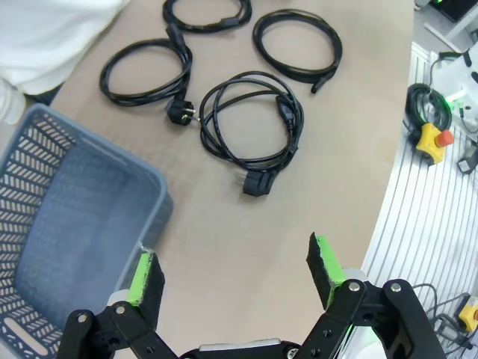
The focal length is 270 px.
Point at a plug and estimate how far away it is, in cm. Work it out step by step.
Position in the image: (180, 110)
Edge pixels: (169, 117), (193, 105)
Apparent size = sqrt((193 - 169)^2 + (117 - 105)^2) = 27 px
Physical size: about 4.0 cm
Distance = focal length * physical size / apparent size = 270 * 4.0 / 27 = 40.0 cm
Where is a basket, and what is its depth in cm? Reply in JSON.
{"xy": [84, 203], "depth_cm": 36.6}
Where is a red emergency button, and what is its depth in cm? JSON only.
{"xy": [444, 140], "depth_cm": 50.8}
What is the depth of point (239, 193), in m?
0.392
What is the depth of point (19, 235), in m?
0.321
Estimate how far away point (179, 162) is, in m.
0.393
